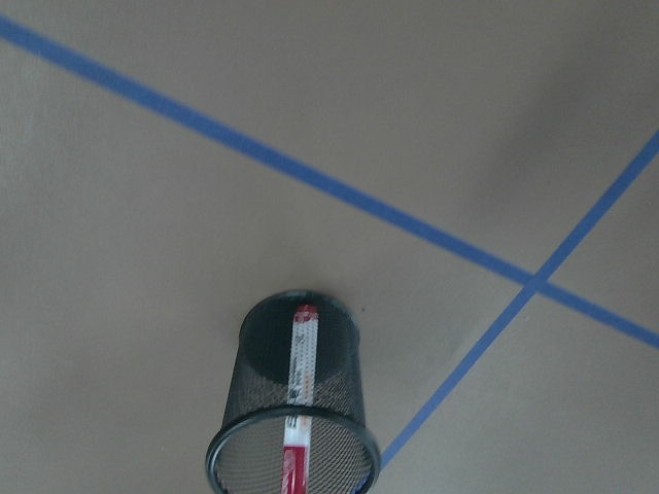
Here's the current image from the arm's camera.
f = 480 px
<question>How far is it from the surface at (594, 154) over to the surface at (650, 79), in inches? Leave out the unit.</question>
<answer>1.8</answer>
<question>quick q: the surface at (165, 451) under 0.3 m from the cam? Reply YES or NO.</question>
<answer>NO</answer>
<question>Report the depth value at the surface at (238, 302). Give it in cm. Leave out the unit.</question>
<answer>31.8</answer>
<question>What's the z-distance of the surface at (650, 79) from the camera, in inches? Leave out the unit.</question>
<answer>9.8</answer>
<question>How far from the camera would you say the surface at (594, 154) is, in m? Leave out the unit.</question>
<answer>0.271</answer>
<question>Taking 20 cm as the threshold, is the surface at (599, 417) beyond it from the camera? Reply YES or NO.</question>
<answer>YES</answer>
